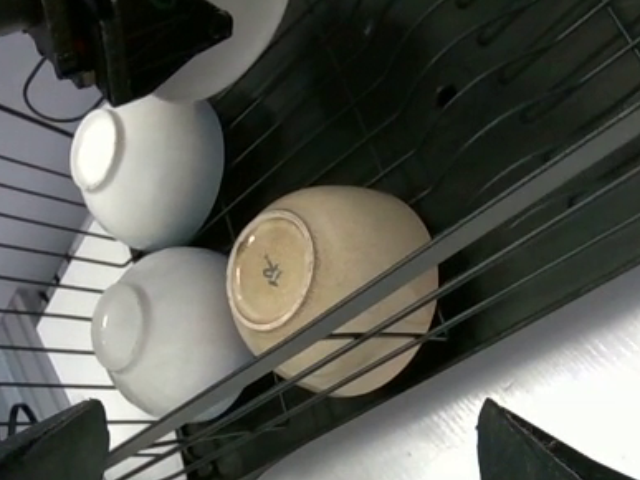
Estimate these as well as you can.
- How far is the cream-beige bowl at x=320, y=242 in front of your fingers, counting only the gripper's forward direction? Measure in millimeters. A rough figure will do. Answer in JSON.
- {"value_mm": 149}
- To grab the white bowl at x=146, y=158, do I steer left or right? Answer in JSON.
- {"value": "left"}
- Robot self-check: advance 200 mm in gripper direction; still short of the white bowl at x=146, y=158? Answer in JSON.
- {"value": true}
